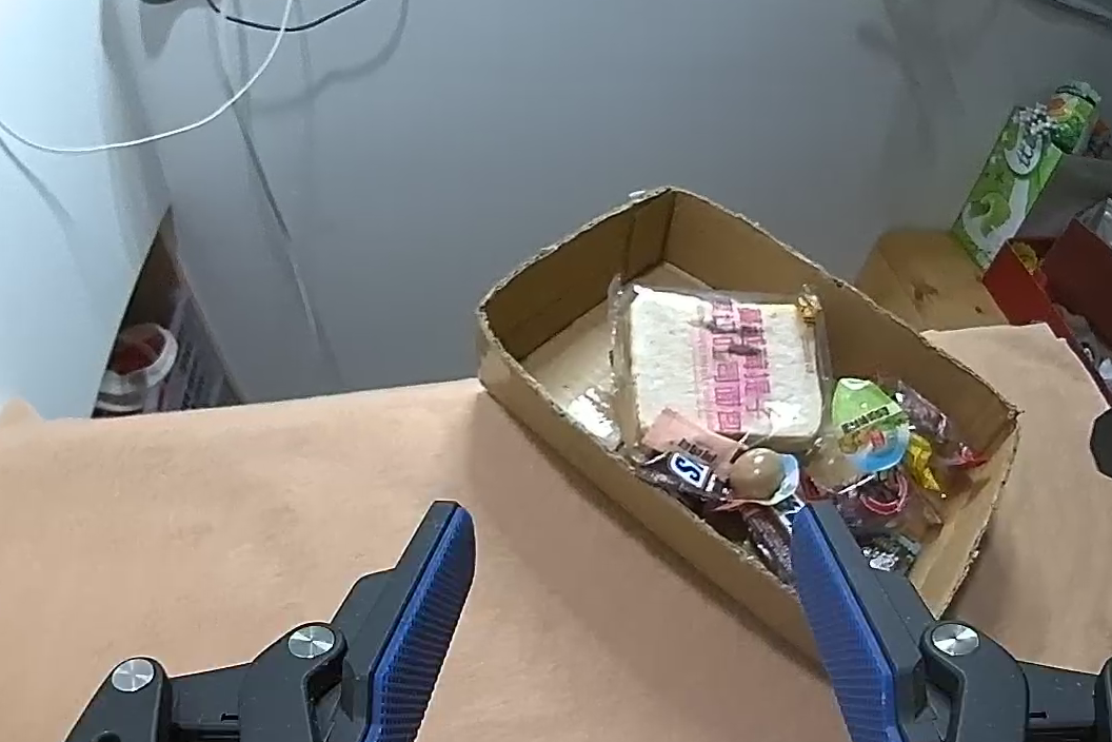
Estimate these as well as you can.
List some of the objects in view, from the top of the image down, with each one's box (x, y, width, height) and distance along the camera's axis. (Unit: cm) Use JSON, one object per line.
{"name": "green white carton", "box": [951, 82, 149, 188], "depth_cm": 75.0}
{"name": "cardboard box", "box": [478, 189, 540, 467], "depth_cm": 37.0}
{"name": "packaged white bread", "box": [611, 282, 216, 169], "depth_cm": 32.8}
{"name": "green snack packet", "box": [830, 377, 80, 98], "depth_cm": 30.8}
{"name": "brown round candy", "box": [728, 448, 59, 54], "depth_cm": 29.6}

